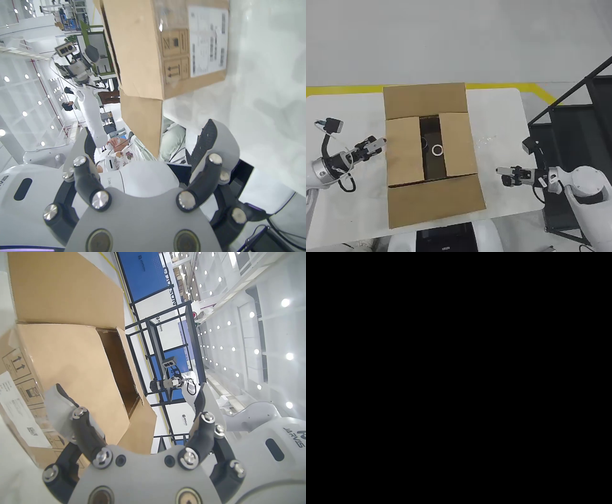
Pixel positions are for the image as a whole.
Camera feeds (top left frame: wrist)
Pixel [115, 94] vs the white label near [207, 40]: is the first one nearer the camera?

no

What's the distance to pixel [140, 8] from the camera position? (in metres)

0.147

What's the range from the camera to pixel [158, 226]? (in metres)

0.049

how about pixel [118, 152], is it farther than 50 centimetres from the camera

yes

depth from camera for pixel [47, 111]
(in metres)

5.638

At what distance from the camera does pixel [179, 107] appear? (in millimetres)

421

